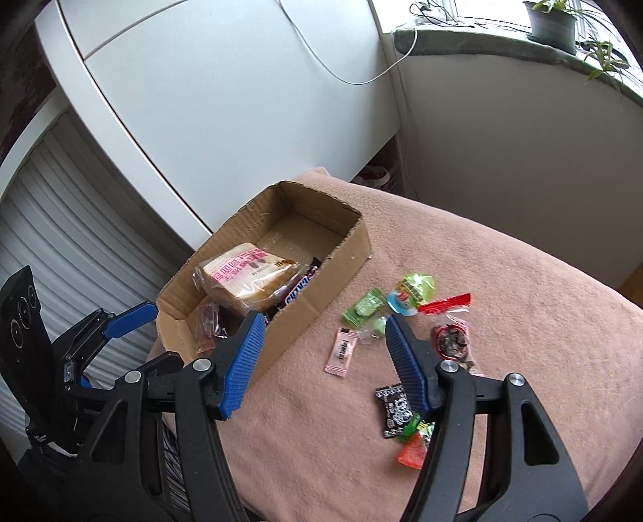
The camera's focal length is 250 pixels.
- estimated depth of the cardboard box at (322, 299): 0.25 m
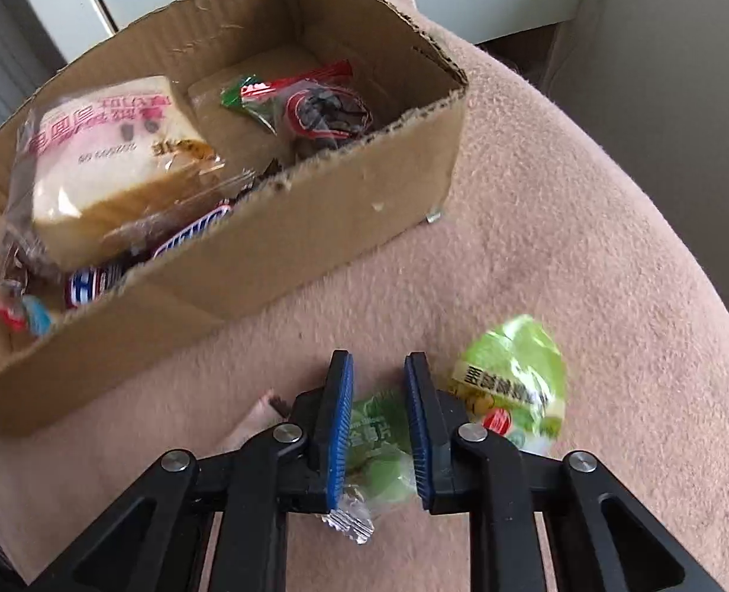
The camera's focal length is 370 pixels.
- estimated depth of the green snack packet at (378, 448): 0.11 m
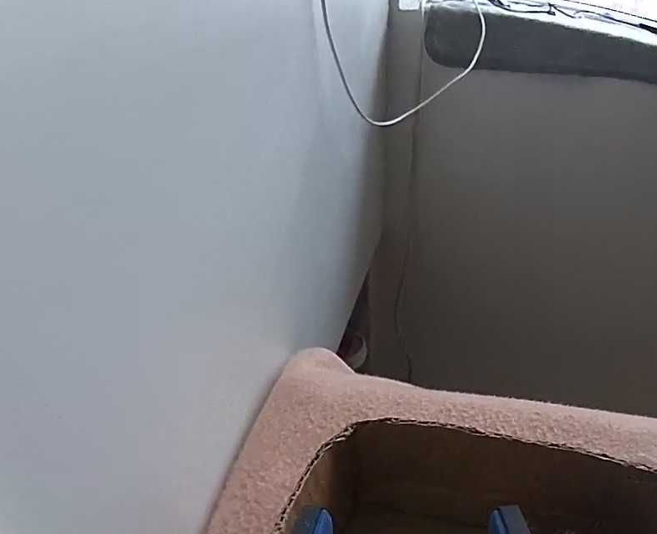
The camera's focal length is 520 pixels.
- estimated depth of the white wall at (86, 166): 0.16 m
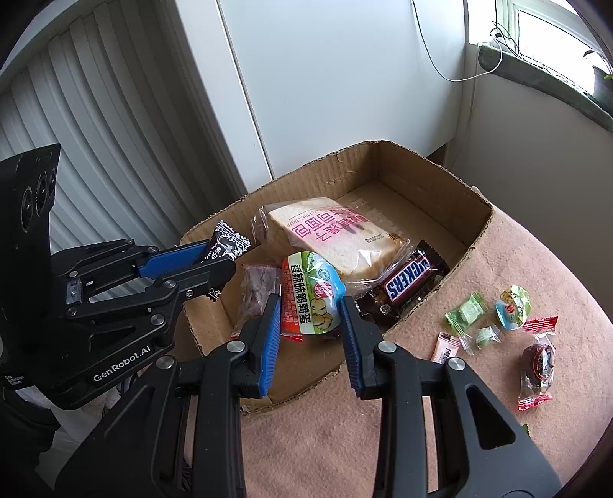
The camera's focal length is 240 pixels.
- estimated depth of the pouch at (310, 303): 0.11 m
